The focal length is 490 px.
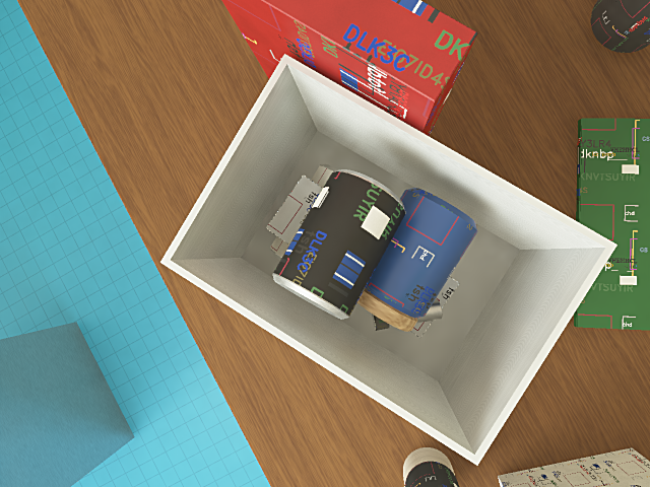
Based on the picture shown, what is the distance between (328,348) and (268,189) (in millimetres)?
213

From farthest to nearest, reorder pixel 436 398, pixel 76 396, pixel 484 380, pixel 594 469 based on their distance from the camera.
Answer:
pixel 76 396, pixel 594 469, pixel 436 398, pixel 484 380

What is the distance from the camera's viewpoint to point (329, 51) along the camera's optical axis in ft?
1.146

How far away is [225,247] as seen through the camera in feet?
1.748

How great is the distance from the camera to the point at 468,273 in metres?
0.592

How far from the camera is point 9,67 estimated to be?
5.510 ft

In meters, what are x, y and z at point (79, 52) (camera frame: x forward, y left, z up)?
(0.650, 0.327, 0.255)

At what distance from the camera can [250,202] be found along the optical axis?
52.2 centimetres

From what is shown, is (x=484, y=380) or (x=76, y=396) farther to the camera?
(x=76, y=396)

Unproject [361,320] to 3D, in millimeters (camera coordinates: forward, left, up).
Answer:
(603, -45, -95)

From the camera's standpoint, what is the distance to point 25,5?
0.659 meters

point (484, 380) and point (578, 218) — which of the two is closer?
point (484, 380)

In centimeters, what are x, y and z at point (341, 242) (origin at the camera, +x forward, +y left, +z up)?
(38.3, -1.3, 0.0)

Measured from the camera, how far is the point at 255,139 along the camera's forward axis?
42.9cm

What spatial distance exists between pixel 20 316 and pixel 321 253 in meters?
1.658

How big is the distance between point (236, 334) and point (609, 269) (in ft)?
1.501

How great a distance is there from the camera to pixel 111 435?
150.5 centimetres

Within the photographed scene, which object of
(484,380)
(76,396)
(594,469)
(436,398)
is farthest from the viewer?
(76,396)

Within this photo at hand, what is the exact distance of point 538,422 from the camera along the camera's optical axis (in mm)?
583

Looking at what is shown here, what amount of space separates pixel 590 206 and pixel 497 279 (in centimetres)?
13.7

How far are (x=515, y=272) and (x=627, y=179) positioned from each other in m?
0.176

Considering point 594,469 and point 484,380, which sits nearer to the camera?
point 484,380

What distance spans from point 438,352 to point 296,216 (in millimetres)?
242
